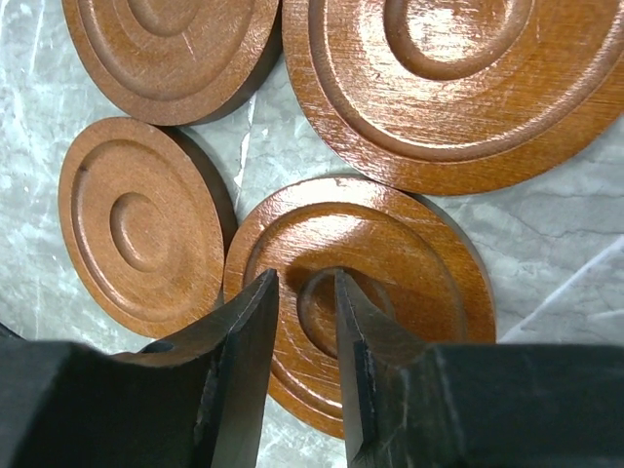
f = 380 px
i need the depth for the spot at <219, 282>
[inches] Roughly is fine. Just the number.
7

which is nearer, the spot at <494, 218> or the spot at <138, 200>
spot at <494, 218>

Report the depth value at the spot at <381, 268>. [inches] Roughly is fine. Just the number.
5

